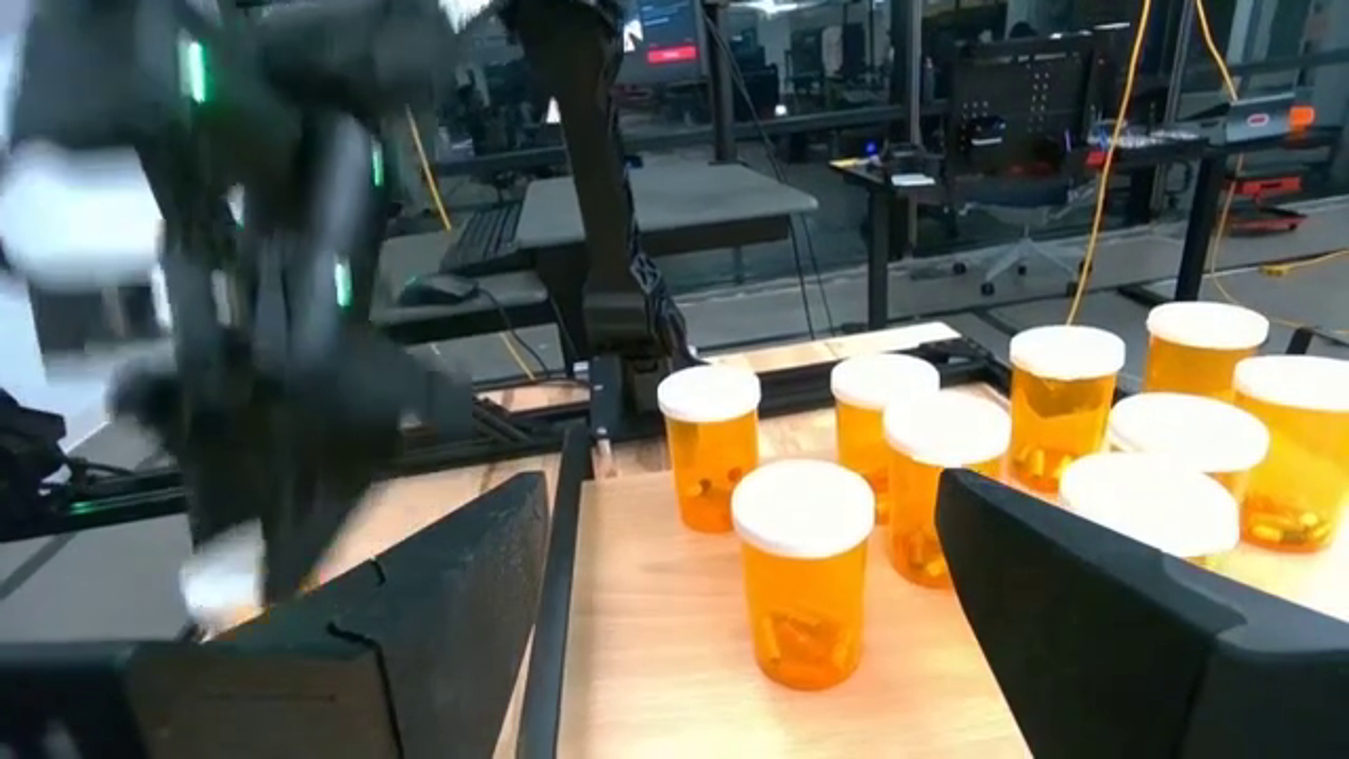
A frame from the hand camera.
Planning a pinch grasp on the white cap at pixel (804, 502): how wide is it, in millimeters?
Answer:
45
